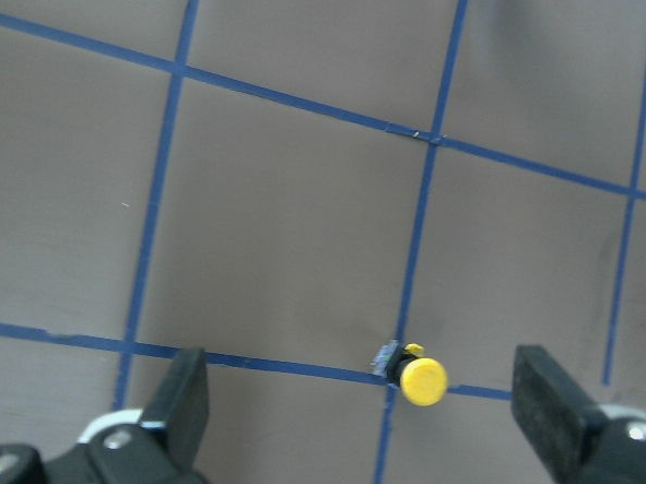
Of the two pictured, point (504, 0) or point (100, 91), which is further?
point (504, 0)

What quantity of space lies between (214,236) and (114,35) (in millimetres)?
175

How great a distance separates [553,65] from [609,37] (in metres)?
0.082

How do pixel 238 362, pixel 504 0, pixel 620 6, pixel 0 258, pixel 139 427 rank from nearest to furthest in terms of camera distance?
pixel 139 427
pixel 0 258
pixel 238 362
pixel 504 0
pixel 620 6

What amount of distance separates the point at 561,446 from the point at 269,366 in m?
0.353

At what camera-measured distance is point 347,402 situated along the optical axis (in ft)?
1.552

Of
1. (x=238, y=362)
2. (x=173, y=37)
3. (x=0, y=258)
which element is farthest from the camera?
(x=238, y=362)

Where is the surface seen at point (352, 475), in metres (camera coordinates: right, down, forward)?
(0.027, 0.218, 0.479)

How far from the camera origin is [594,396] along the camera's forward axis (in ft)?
1.854

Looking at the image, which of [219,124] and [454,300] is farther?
[454,300]

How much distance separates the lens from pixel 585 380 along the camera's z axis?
0.561 m

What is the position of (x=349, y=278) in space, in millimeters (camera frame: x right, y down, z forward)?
(24, 33, 467)

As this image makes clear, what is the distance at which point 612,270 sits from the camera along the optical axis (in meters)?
0.565

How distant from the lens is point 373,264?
47.4 centimetres

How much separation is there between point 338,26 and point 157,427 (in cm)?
41.5

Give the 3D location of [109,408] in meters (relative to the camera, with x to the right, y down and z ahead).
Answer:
(-0.170, 0.133, 0.409)

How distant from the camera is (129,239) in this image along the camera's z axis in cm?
40.6

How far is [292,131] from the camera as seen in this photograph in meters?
0.443

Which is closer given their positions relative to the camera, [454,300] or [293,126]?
[293,126]

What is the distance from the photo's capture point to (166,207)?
16.29 inches

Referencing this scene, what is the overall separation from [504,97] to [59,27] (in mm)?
401

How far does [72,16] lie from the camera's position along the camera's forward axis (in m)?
0.385

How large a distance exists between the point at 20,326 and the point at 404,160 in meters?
0.349
